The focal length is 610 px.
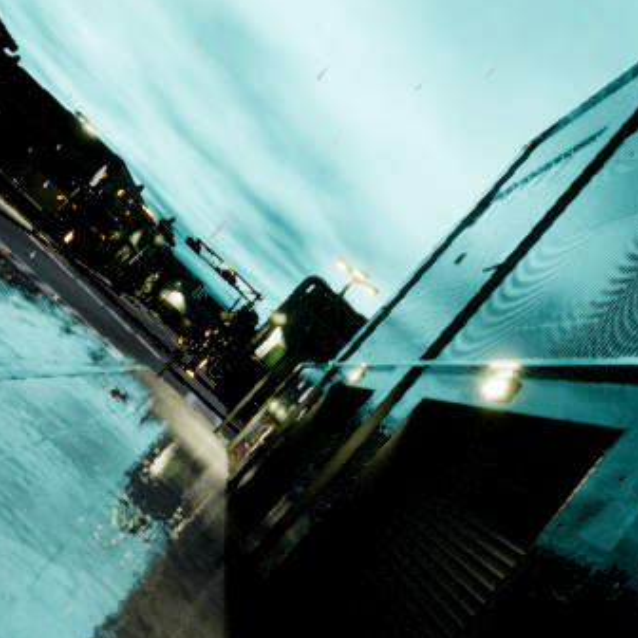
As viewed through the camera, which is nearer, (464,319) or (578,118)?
(464,319)

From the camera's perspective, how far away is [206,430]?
2621cm

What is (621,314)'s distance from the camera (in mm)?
6799

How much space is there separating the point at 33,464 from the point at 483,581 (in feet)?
17.9

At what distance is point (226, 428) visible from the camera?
3914cm

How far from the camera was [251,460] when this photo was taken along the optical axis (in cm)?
1843

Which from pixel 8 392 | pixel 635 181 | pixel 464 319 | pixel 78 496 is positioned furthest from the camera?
pixel 464 319

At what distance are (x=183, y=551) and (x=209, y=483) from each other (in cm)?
689

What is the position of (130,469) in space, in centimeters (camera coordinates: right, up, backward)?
(-355, -279, -1106)

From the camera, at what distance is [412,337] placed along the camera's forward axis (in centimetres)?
1413

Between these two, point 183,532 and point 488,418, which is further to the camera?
point 183,532

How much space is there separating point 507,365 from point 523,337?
123 cm

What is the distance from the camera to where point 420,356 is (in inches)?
445

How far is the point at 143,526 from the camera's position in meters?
9.03

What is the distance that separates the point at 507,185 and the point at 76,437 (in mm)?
15159

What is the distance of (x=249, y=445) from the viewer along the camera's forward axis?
22.6 meters

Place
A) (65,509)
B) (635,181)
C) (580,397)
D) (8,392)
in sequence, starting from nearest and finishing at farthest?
1. (580,397)
2. (65,509)
3. (8,392)
4. (635,181)

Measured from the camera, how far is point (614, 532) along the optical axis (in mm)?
4433

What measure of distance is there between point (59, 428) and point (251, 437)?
15.7 metres

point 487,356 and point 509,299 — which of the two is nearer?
point 487,356

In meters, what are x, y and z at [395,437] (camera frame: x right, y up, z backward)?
(1.16, -1.88, -9.96)

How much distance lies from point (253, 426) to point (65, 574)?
2042cm

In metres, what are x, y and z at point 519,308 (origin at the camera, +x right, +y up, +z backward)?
(2.98, 0.18, -9.63)
